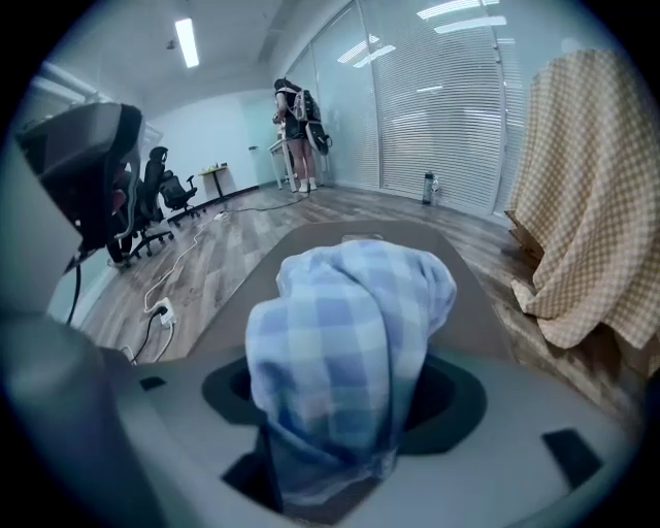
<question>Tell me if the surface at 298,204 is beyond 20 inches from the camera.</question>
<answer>Yep</answer>
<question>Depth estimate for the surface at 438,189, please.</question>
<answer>103.1 centimeters</answer>
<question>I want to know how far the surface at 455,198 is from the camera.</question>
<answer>95.3 centimeters</answer>
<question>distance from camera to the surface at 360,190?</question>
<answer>172.9 centimeters</answer>
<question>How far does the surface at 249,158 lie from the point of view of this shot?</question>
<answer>300.3 centimeters</answer>
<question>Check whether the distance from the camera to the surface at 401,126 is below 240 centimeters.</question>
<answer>Yep</answer>
